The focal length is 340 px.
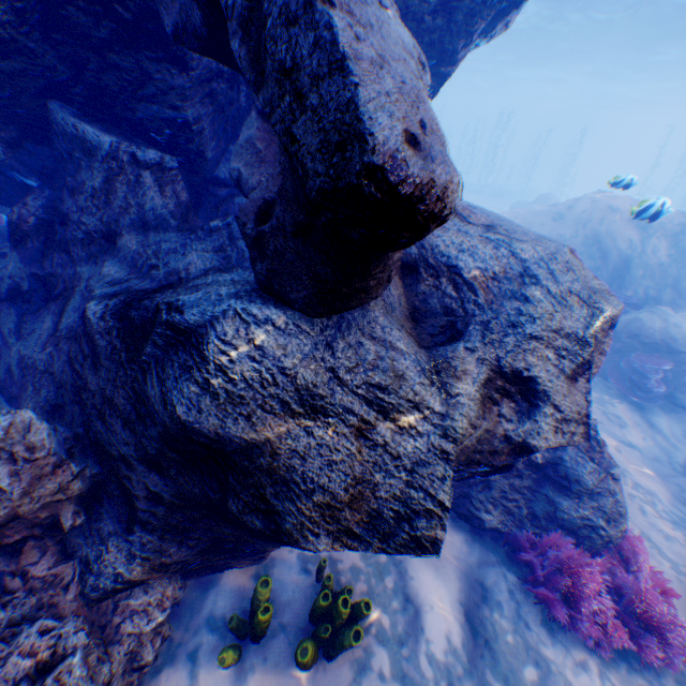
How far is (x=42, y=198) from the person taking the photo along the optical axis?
375 centimetres

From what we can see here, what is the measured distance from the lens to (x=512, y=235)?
384cm

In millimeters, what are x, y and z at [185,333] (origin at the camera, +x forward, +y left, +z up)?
(2047, 937, 54)

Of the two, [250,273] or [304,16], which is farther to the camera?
[250,273]

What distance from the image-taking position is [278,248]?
1.99 m

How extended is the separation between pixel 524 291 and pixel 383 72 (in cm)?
215

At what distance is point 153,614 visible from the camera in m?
2.54

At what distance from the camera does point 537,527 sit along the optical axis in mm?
4137

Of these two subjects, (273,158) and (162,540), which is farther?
(273,158)

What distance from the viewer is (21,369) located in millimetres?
3609

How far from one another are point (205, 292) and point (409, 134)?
5.33 feet

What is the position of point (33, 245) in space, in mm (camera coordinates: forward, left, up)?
(3725, 3358, 1053)

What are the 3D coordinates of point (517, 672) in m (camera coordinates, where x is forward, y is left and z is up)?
(3.26, -1.66, -3.14)

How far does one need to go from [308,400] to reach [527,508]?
3719 mm

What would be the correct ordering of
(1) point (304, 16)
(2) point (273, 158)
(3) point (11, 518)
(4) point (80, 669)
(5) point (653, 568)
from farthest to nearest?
(5) point (653, 568) > (2) point (273, 158) > (3) point (11, 518) > (4) point (80, 669) > (1) point (304, 16)

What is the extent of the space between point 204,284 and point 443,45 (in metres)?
5.20

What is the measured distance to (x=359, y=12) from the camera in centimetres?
134

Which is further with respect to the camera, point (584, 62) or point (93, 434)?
point (584, 62)

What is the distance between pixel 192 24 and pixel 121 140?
167 centimetres

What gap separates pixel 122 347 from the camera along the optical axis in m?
2.40

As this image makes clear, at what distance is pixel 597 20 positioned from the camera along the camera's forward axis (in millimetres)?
23578

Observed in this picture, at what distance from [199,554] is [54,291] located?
125 inches

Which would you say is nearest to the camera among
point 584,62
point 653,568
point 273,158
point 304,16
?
point 304,16
